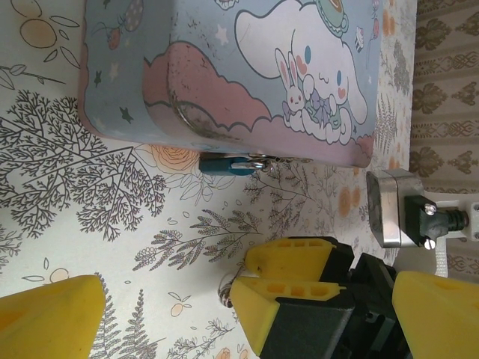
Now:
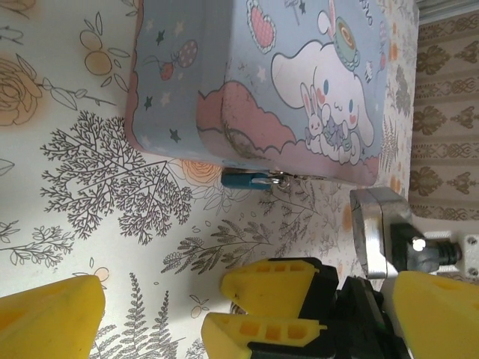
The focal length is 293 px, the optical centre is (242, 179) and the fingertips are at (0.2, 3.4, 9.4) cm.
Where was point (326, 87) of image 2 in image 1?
[308, 55]
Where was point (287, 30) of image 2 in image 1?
out of view
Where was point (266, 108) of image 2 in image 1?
[230, 76]
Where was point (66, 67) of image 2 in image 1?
out of view
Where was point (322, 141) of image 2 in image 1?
[304, 118]
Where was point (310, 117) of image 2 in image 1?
[288, 90]
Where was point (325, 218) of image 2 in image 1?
[320, 204]
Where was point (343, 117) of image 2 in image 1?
[329, 90]
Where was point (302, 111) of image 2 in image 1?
[278, 81]
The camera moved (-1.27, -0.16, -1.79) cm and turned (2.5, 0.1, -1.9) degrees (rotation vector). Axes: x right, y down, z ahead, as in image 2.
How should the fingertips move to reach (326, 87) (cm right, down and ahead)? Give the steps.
In image 1: (308, 55)
Lens distortion: small
Corrected for the turn = (308, 55) rotated by (-2.5, -0.1, 1.9) degrees = (310, 72)
Parallax in x = 310 - 326 = -16 px
Pixels from centre = 310 - 242 = 68 px
Depth = (focal length * move right - pixels from centre * move ahead) / parallax = (293 * (-1.27) - 68 * (-1.79)) / (-16) = (-372.11 - (-121.72)) / (-16) = -250.39 / (-16) = 15.6 cm
Right of the camera = (x - centre x) * depth / focal length = (326 - 242) * 15.6 / 293 = 4.5 cm
Down from the camera = (y - centre y) * depth / focal length = (87 - 179) * 15.6 / 293 = -4.9 cm
From the fingertips = (right, down, depth) - fingertips = (4.5, -4.9, 15.6) - (0.2, 3.4, 9.4) = (4.3, -8.3, 6.2) cm
Between the fingers? no
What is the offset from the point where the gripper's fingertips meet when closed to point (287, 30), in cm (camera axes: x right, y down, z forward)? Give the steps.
In image 1: out of view, so can't triangulate
Estimated depth ~ 12.3 cm
Right of the camera = (x - centre x) * depth / focal length = (287 - 242) * 12.3 / 293 = 1.9 cm
Down from the camera = (y - centre y) * depth / focal length = (30 - 179) * 12.3 / 293 = -6.3 cm
From the fingertips = (right, down, depth) - fingertips = (1.9, -6.3, 12.3) - (0.2, 3.4, 9.4) = (1.7, -9.7, 2.9) cm
Between the fingers? no
